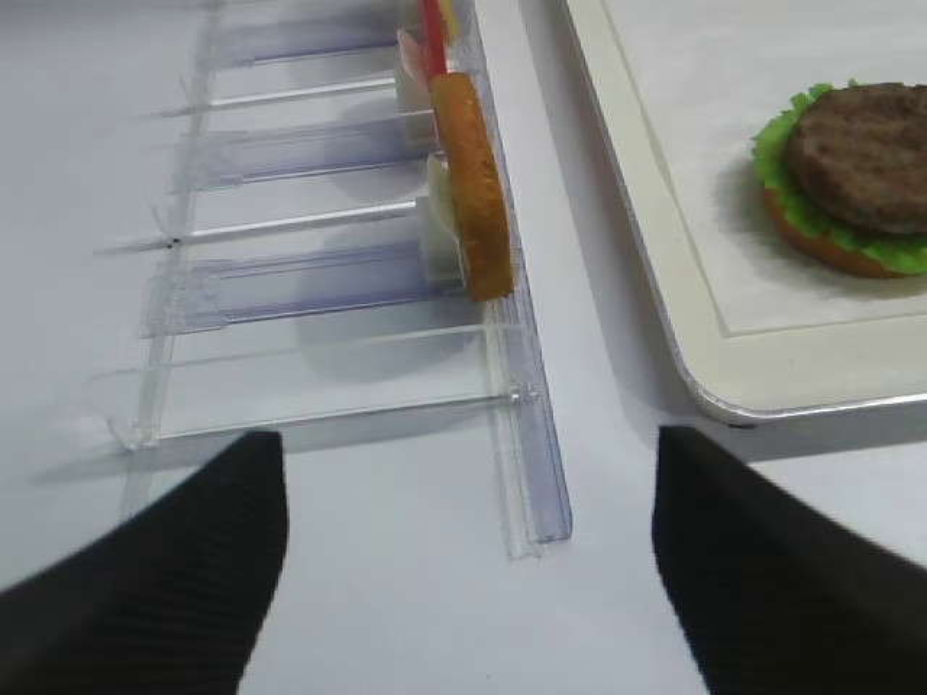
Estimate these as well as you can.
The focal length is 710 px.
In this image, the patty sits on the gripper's right.
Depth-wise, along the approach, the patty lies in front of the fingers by 0.224 meters.
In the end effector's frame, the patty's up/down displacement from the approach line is 0.024 meters up.
